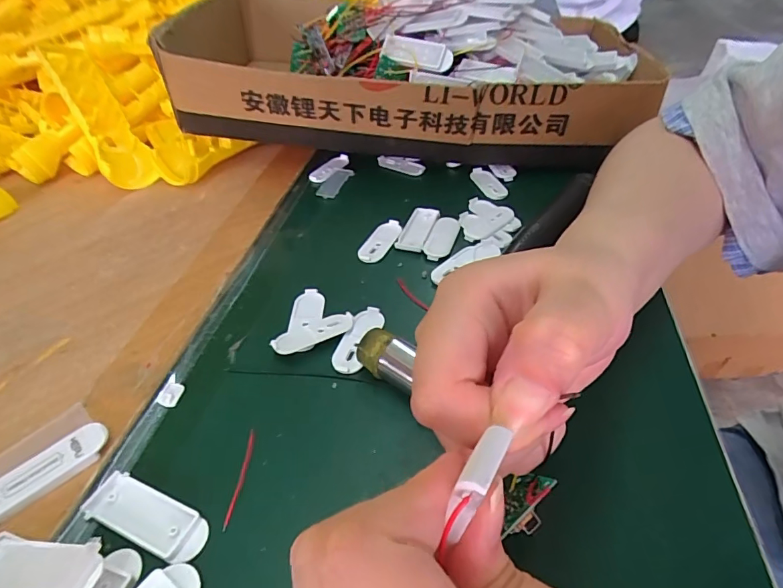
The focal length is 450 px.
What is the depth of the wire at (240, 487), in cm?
20.9
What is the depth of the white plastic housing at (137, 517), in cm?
19.4
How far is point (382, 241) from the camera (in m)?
0.331
